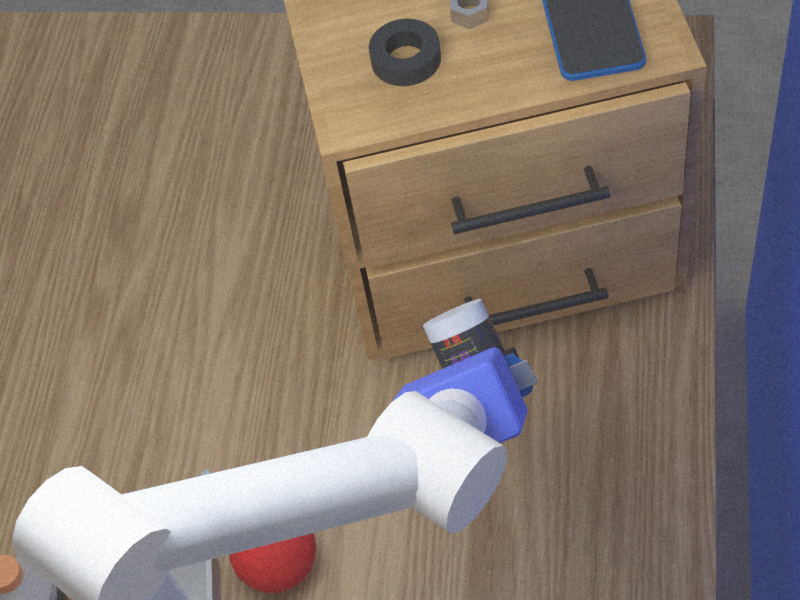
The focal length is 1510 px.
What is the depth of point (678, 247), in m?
1.481
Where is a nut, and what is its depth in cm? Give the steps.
Position in the image: (469, 15)
Edge pixels: (451, 14), (487, 14)
Apparent size = 487 - 451 = 36 px
True size ≈ 3.1 cm
Distance = focal length * true size / apparent size = 1510 * 3.1 / 36 = 130.0 cm
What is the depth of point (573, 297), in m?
1.435
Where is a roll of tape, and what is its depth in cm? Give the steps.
Position in the image: (409, 66)
Edge pixels: (369, 52), (440, 52)
Apparent size = 440 - 369 = 71 px
True size ≈ 6.1 cm
Distance = focal length * true size / apparent size = 1510 * 6.1 / 71 = 129.7 cm
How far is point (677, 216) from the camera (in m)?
1.415
